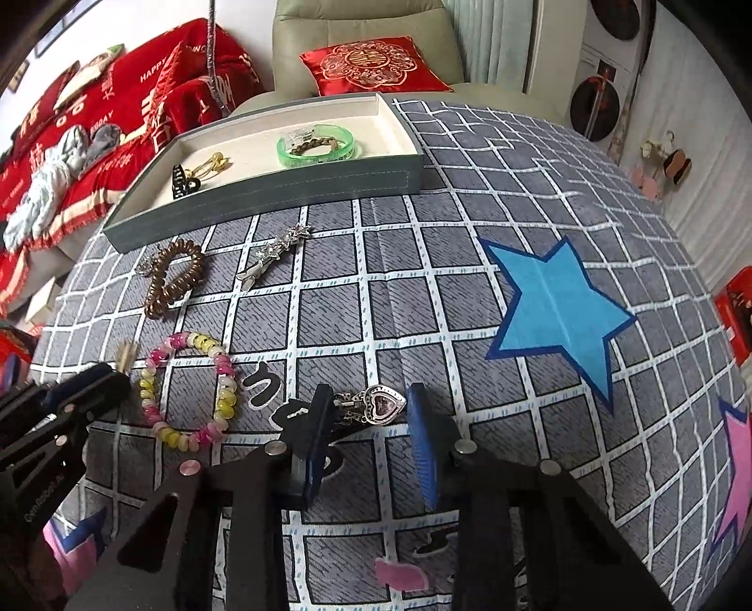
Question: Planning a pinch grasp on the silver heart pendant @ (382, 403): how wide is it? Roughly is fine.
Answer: My estimate is 18mm.

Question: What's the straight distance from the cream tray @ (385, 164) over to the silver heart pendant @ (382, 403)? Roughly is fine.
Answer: The distance is about 158mm.

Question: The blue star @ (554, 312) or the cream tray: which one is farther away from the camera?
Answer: I'd go with the cream tray.

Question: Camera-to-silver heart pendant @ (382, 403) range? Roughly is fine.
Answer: I'd say 127mm.

